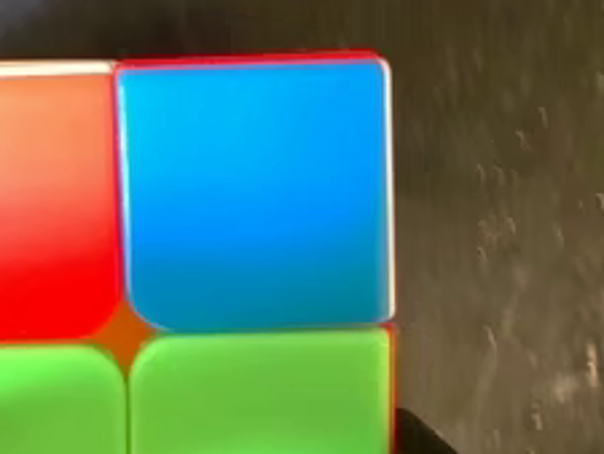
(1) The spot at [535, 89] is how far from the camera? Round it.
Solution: ~14 cm.
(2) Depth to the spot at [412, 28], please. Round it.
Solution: ~13 cm.
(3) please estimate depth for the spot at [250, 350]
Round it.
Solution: ~8 cm.
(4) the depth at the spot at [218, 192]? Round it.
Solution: ~8 cm.
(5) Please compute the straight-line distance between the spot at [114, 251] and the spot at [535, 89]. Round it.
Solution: ~8 cm.
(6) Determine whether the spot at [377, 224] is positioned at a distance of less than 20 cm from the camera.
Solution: Yes.
